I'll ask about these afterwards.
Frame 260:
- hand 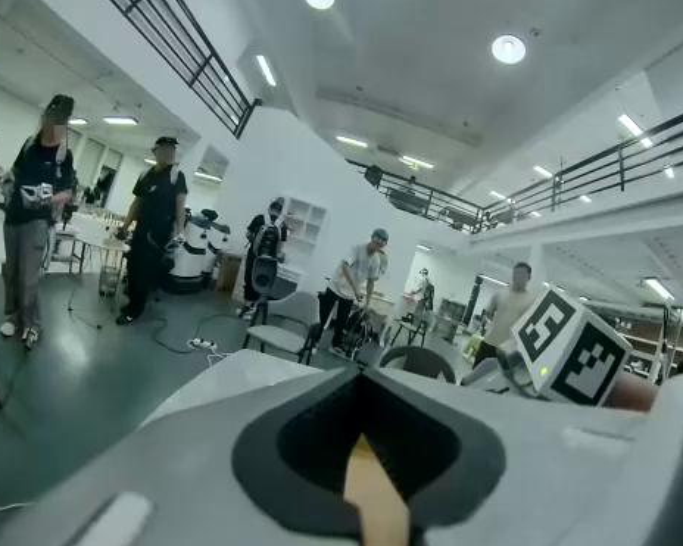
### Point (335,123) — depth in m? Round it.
6.9 meters

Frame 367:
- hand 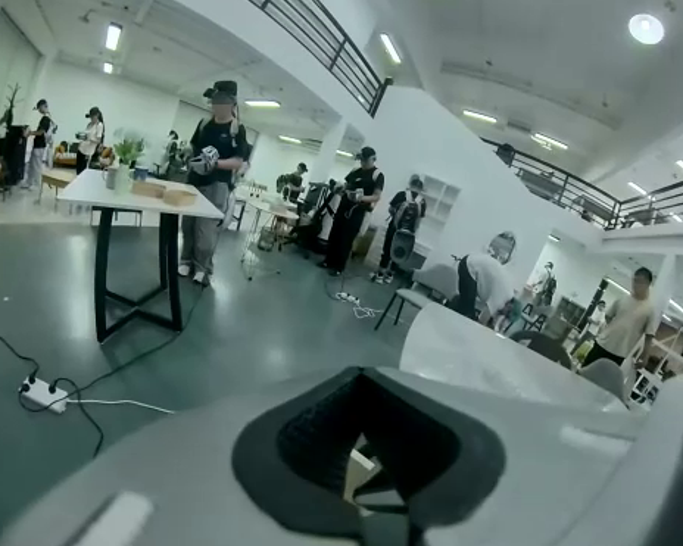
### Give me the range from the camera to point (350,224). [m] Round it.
2.6 meters

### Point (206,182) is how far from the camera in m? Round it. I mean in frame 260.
4.9 meters

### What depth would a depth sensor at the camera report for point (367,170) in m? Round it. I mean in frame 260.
5.2 meters

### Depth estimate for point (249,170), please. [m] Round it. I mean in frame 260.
3.7 meters

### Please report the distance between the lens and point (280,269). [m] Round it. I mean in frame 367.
2.4 meters

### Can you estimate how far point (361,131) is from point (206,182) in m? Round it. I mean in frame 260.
5.2 meters

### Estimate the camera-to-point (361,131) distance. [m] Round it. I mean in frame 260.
6.8 meters

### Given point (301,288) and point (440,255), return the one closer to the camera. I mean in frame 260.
point (301,288)

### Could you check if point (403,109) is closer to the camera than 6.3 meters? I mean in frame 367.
yes

